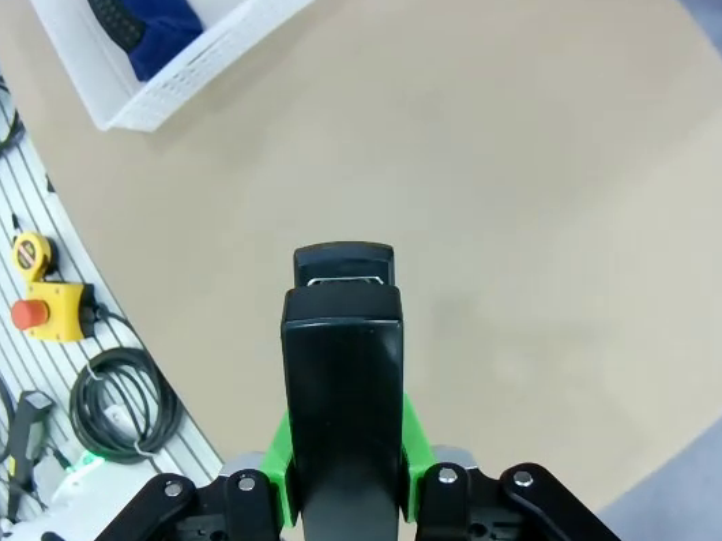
Input: dist the spot at <247, 266> to the stapler located at <342, 398>?
A) 1.655 m
B) 0.541 m
C) 0.309 m
D) 0.946 m
Output: C)
Input: Distance of the stapler located at <342, 398> from camera < 0.15 m?
A) Yes
B) No
Output: A)
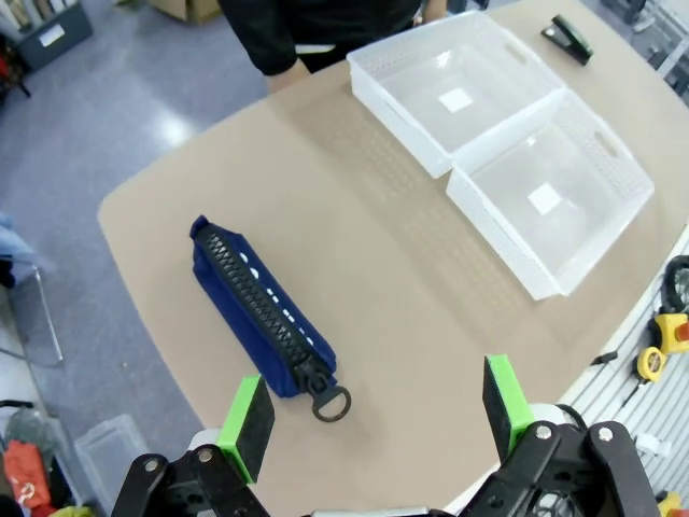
Input: dist the spot at <78, 226> to the pouch located at <265, 312>?
A) 3.001 m
B) 0.811 m
C) 0.422 m
D) 1.560 m
Output: D)
Input: Distance of the spot at <78, 226> from camera < 3 m?
A) No
B) Yes
Output: B)
